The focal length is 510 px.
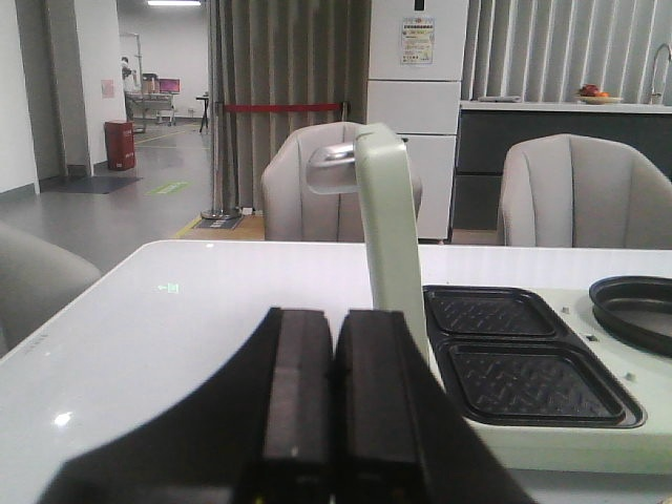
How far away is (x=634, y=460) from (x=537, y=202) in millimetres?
1116

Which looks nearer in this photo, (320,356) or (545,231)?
(320,356)

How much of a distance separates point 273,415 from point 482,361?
1.303 feet

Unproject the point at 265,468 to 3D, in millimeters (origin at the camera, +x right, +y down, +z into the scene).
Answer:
(-10, 33, 71)

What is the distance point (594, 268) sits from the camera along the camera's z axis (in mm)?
842

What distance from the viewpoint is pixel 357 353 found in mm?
95

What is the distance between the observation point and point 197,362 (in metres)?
0.537

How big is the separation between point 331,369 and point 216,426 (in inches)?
1.04

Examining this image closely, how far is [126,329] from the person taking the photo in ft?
1.999

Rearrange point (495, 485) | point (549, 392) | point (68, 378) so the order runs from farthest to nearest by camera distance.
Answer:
point (68, 378) → point (549, 392) → point (495, 485)

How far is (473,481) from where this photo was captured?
0.223 feet

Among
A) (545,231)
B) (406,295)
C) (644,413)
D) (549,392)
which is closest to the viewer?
(406,295)

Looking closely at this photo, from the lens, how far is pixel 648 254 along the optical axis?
3.011 feet

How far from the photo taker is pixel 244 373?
0.291 feet

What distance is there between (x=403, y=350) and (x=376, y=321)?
0.035 feet

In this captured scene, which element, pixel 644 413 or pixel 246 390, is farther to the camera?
pixel 644 413

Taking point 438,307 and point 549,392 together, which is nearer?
point 549,392

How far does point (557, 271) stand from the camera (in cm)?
82.9

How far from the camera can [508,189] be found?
4.415 feet

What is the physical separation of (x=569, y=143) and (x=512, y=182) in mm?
246

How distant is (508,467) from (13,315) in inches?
25.27

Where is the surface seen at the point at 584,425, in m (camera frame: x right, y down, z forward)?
(0.168, 0.134, 0.353)

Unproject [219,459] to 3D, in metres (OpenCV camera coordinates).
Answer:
(-0.015, 0.030, 0.067)
